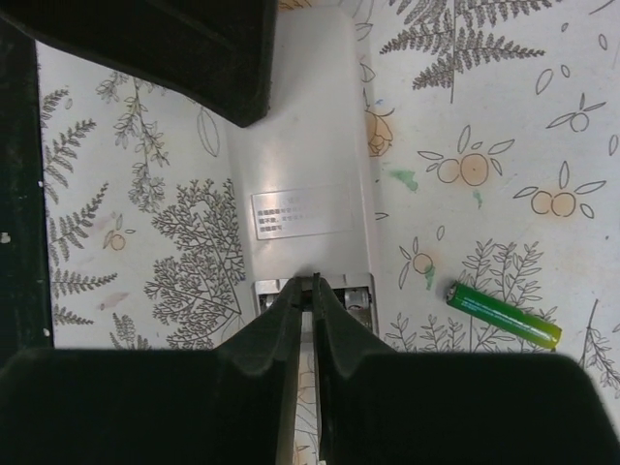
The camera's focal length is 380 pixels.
How long is the battery, as best you can tell, in mm?
The length of the battery is about 44mm.

From this vantage point, how far off is the battery, in mm?
The camera sees the battery at a depth of 148mm.

